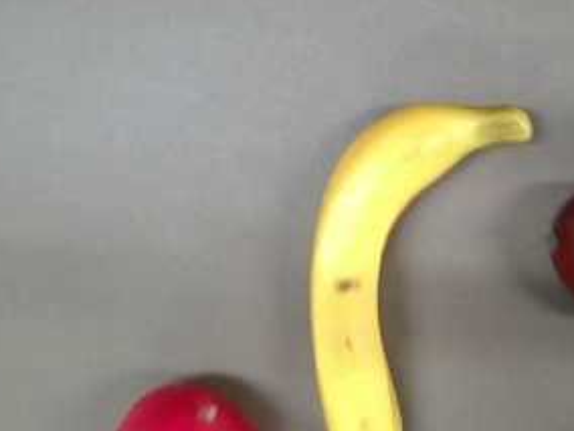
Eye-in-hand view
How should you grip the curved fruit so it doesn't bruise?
Gently, around its middle.
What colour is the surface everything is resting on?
Grey.
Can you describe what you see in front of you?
I see a banana with a few dark marks on a plain grey surface. A rounded red object is partly in view at the bottom, and a dark red one with a bit of green is cut off at the right edge.
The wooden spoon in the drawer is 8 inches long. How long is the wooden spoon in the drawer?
The wooden spoon is 8 inches long.
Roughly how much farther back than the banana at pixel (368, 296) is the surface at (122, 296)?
Roughly 0.057 m
